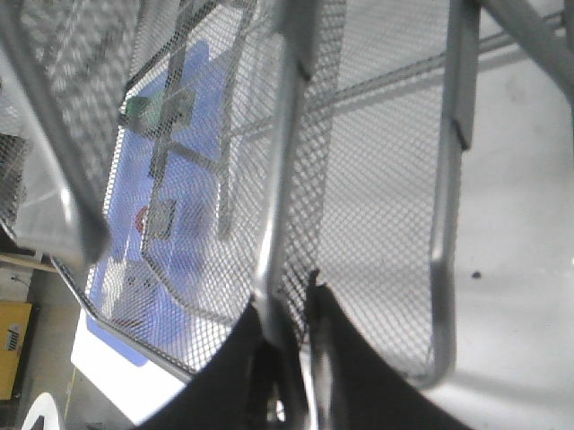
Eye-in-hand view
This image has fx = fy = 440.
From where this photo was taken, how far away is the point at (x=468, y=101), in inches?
5.2 inches

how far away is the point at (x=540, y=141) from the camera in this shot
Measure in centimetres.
18.4 centimetres

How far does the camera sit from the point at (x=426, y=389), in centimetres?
15.0 centimetres

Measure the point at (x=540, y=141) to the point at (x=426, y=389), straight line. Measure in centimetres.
11.1 centimetres

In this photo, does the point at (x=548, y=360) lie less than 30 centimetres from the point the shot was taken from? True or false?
true

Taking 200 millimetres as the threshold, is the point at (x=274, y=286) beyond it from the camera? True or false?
false

